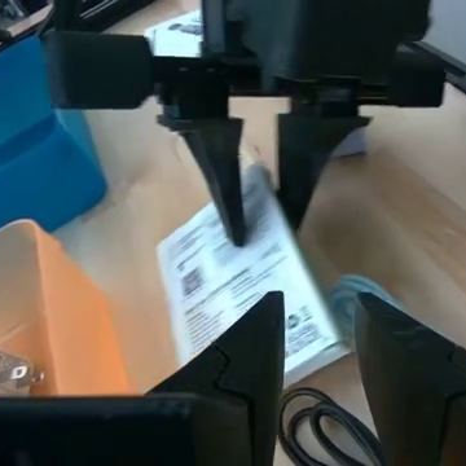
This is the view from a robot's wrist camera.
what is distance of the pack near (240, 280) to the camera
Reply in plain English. Close to 21.8 cm.
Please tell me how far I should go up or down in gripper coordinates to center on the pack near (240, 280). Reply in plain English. Move 4.0 cm down.
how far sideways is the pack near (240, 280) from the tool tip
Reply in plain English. 3.2 cm left, approximately.
